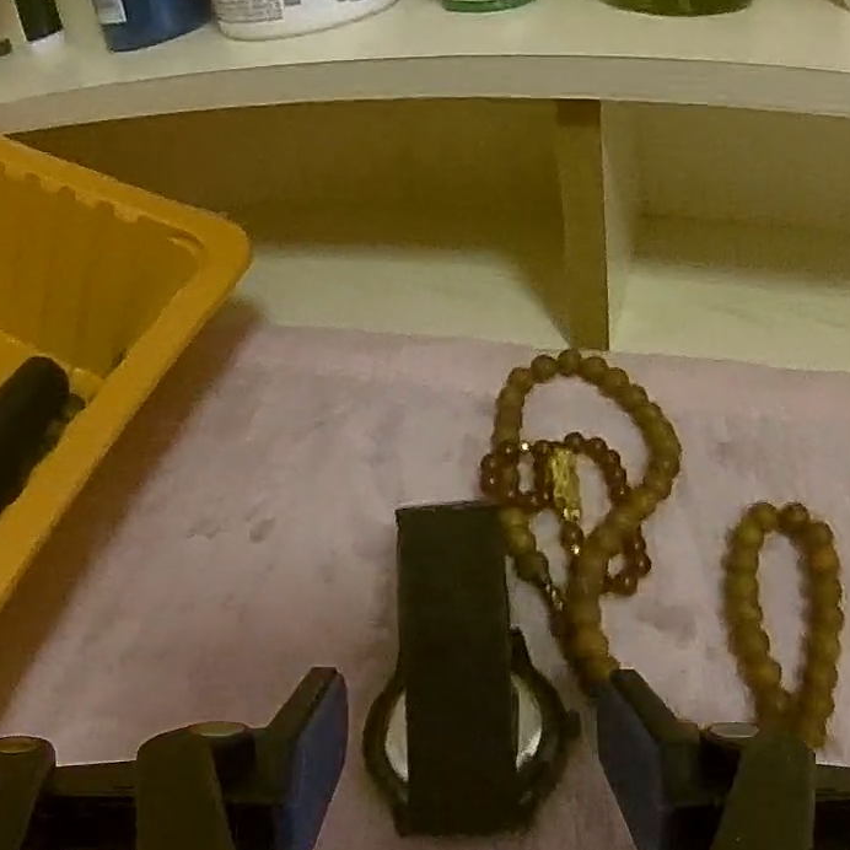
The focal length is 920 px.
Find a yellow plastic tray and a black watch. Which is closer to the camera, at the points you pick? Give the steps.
Yellow plastic tray: pixel (178, 248), depth ≈ 27.2 cm
Black watch: pixel (461, 703), depth ≈ 18.0 cm
Depths: 18.0 < 27.2
Answer: black watch
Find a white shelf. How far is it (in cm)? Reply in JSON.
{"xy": [719, 52], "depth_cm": 21.5}
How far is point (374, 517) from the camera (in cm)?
24.5
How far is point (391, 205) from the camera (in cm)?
37.8
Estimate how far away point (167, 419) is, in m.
0.29
